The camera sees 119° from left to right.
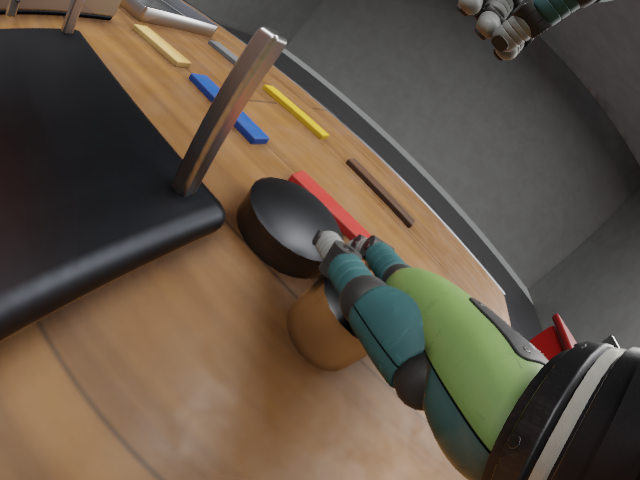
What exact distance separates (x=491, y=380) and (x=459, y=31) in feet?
25.764

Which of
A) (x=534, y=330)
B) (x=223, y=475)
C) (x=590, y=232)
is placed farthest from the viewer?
(x=590, y=232)

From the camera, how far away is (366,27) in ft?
20.451

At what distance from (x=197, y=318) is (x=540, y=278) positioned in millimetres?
8490

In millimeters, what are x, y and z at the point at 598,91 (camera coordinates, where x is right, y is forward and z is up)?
(6020, 4164, 3210)

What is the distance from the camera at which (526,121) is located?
5510mm

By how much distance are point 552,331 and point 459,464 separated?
74.42 inches

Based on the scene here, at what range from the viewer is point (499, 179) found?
6.210 m

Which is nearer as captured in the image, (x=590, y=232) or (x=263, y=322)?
(x=263, y=322)

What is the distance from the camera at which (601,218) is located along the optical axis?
527.4 cm

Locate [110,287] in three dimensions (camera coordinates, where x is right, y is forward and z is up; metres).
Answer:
(-0.094, 0.116, -0.021)

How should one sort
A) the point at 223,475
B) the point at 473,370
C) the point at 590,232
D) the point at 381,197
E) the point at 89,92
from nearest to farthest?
the point at 473,370 → the point at 223,475 → the point at 89,92 → the point at 381,197 → the point at 590,232

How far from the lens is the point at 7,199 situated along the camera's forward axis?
3.12 inches

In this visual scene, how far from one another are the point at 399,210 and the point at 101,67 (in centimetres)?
38.3

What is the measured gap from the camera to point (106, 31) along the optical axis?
10.29 inches

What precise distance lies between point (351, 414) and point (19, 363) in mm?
162

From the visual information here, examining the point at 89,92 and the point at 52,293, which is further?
the point at 89,92

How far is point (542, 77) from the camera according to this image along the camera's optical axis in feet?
16.356

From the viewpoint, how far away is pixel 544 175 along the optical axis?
5.698 meters

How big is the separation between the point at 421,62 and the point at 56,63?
7569 mm

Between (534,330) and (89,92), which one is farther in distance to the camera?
(534,330)

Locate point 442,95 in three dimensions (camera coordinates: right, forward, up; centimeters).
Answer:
(279.9, 614.3, 330.2)

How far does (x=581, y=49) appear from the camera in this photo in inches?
141.45
